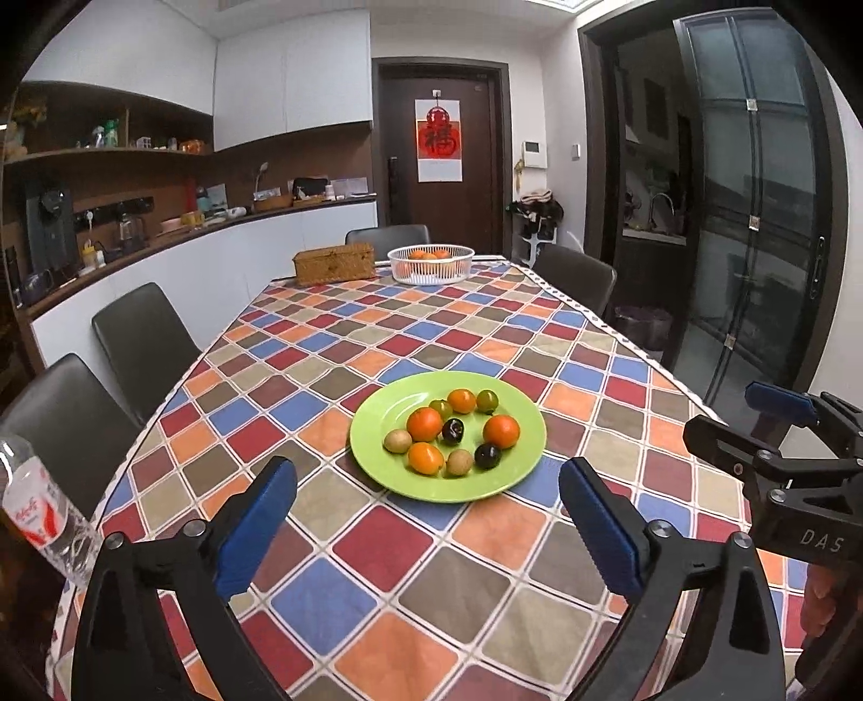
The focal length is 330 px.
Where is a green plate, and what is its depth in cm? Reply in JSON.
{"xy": [388, 410], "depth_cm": 40.5}
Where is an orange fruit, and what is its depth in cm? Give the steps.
Position in the image: (501, 429)
Endpoints: (486, 422), (518, 438)
Apparent span = √((518 − 486)² + (438 − 422)²) = 36 px
Physical span ≈ 3.8 cm
Distance from the camera = focal length × physical span ÷ apparent span = 330 × 3.8 ÷ 36 = 34.8 cm
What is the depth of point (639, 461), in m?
0.318
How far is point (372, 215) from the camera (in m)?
1.867
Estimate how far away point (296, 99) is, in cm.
136.6
